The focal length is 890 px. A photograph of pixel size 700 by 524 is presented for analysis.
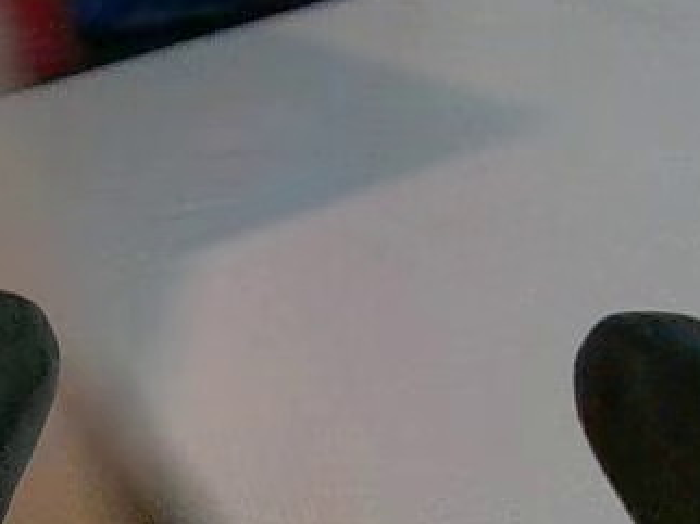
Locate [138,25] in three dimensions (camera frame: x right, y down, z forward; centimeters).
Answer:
(-22.1, -24.7, 90.2)

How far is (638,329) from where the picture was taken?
0.10 m

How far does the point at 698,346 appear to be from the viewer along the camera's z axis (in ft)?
0.29

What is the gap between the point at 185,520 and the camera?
29.0 cm

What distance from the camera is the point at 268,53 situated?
81.8cm

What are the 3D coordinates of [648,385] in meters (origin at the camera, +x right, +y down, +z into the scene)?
(0.030, 0.013, 0.095)

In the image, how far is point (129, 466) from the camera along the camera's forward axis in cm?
31.6

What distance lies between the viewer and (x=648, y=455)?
0.10 metres

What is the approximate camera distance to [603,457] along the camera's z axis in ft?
0.35

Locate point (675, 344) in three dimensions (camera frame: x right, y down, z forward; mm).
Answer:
(31, 8, 91)

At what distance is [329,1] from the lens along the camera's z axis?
926 mm

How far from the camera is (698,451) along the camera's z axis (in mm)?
86
